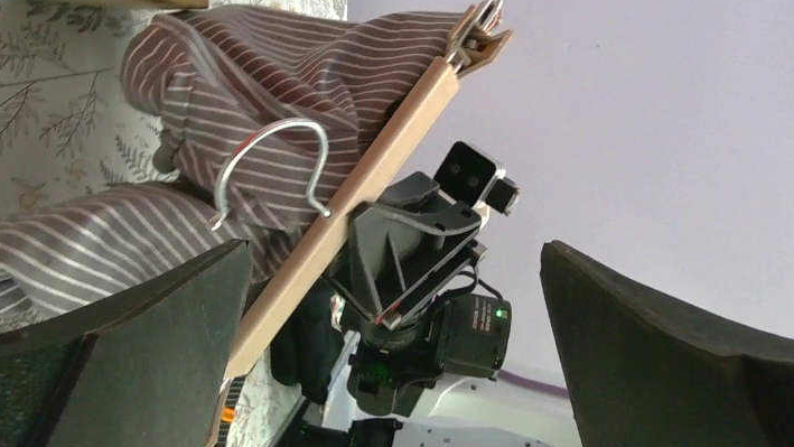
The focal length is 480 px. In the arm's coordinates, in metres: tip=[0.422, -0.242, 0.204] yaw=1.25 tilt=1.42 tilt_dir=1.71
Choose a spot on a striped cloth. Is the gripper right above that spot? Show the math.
Striped cloth: pixel (234, 68)
Going straight down, the gripper lands: left of the picture
Gap right in the picture ≈ 0.092 m
Gap up in the picture ≈ 0.036 m
Picture right, in the arm's axes = (cos(yaw), sin(yaw)) = (cos(1.25), sin(1.25)) = (0.315, 0.949)
Picture up, in the arm's axes = (-sin(yaw), cos(yaw)) = (-0.949, 0.315)
Move = gap right × picture right + gap up × picture up = 0.092 × (0.315, 0.949) + 0.036 × (-0.949, 0.315) = (-0.005, 0.099) m
New position = tip + move = (0.422, -0.242) + (-0.005, 0.099) = (0.417, -0.143) m
Length of the move = √((-0.005)² + 0.099²) = 0.099 m
Lined up (within 0.02 m)? 0.099 ≥ 0.02, so no
